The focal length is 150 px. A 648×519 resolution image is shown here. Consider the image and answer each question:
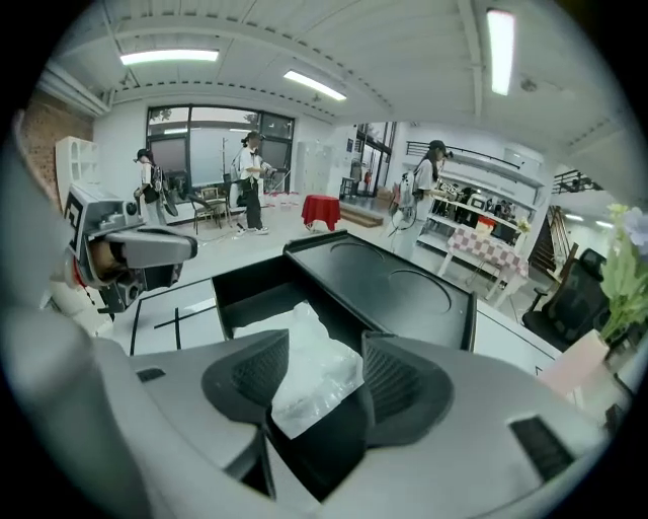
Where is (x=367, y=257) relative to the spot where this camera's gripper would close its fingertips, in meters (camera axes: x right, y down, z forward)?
(0.070, -0.050, 0.112)

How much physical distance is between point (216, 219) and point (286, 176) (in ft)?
7.642

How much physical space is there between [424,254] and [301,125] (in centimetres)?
439.8

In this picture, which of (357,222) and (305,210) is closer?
(305,210)

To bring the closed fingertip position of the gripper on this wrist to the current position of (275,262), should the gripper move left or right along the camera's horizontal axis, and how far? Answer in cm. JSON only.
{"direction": "left", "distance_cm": 6.3}

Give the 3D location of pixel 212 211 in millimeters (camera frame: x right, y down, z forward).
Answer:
(-2258, -907, 2625)

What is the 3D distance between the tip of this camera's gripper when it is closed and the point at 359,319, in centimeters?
4.6

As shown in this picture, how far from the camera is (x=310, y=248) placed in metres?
0.226

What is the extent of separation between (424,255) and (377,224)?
1.504m

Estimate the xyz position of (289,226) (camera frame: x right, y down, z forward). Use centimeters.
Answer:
(-67.5, -57.7, 290.2)

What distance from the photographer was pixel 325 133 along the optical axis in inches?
152.53

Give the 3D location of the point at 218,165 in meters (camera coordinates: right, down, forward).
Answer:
(-2.509, -2.151, 2.891)

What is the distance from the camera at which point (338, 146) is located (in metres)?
4.337

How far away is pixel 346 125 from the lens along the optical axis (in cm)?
370.4

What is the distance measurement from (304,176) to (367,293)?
4.262 meters

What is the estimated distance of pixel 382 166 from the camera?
5660mm

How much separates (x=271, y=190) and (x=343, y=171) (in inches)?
100.60

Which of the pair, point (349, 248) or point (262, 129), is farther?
point (262, 129)

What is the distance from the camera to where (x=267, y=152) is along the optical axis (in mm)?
3447

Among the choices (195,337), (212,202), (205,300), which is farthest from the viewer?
(212,202)

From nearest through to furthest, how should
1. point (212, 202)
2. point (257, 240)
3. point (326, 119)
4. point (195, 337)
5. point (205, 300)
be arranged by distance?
1. point (195, 337)
2. point (205, 300)
3. point (257, 240)
4. point (212, 202)
5. point (326, 119)

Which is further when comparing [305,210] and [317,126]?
[317,126]

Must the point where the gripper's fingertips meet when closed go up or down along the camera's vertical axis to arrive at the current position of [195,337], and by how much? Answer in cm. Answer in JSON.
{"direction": "down", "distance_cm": 4.8}

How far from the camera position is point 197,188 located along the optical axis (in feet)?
9.223

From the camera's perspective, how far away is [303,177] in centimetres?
380.1

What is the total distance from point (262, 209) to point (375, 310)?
407.2cm

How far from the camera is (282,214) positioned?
11.377ft
